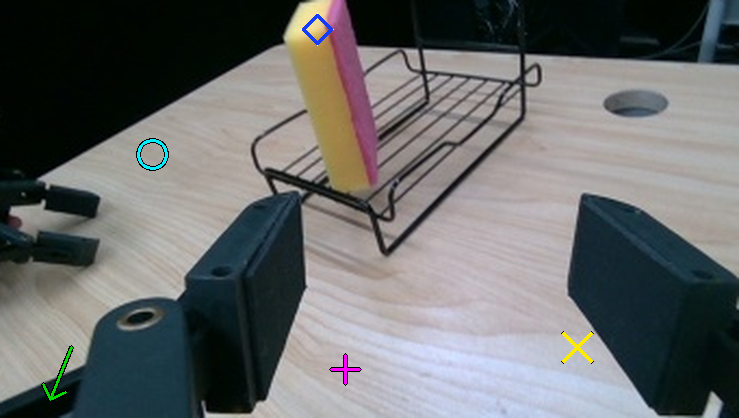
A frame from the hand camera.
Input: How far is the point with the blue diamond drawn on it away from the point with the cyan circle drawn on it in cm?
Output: Around 35.0 centimetres.
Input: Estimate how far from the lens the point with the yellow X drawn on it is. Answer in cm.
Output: Around 22.7 centimetres.
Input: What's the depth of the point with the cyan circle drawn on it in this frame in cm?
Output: Around 53.1 centimetres.
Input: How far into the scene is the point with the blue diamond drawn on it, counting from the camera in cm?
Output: Around 25.2 centimetres.
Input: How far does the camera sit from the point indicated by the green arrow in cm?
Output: Around 6.5 centimetres.
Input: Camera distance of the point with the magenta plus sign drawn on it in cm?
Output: Around 25.1 centimetres.
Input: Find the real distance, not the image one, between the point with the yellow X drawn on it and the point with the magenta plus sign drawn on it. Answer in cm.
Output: Around 11.9 centimetres.
